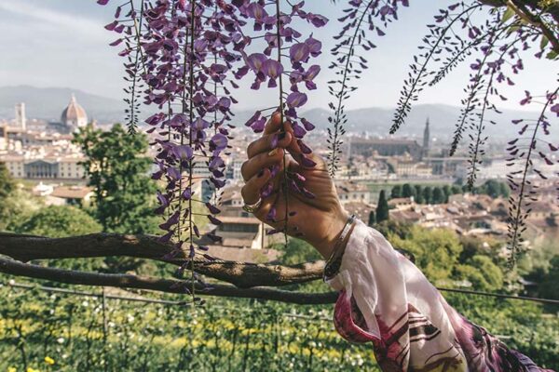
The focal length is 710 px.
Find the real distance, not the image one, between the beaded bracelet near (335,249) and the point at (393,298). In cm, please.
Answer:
6.8 cm
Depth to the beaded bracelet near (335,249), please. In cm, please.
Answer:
64.8 cm
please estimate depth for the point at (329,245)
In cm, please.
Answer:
64.9 cm
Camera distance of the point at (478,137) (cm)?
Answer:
70.3 cm
